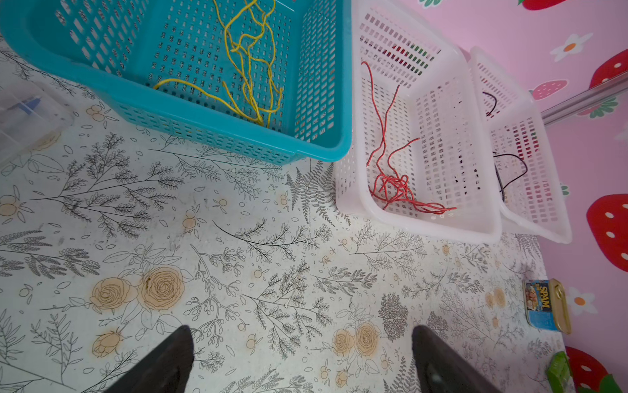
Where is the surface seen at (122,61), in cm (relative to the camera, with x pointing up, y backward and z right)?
(13.3, -23.7, -20.3)

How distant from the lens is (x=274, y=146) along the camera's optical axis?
199 millimetres

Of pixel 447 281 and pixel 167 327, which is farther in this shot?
pixel 447 281

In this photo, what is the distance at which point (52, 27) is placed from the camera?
158 millimetres

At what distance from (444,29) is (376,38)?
205mm

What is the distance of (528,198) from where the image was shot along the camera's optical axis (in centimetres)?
52.9

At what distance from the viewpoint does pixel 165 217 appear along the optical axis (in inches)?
9.20

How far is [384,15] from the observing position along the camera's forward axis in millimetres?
395

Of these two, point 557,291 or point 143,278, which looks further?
point 557,291

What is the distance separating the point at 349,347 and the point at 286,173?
0.765 ft

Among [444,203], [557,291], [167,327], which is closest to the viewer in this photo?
[167,327]

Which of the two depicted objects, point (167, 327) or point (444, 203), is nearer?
point (167, 327)

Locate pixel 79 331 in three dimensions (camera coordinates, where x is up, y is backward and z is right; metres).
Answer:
(-0.108, -0.179, -0.202)

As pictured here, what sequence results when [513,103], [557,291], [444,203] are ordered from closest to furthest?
[444,203] < [557,291] < [513,103]

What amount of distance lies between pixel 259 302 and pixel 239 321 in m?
0.027

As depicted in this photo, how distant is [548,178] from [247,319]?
66.4 cm

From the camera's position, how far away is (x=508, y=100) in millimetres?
588

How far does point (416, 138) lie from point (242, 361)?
45.5cm

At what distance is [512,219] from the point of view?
1.225ft

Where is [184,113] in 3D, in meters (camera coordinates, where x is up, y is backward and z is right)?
(0.058, -0.169, -0.098)

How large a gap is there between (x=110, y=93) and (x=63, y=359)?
0.203 meters

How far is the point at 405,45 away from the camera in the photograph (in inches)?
17.08

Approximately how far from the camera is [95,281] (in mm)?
193
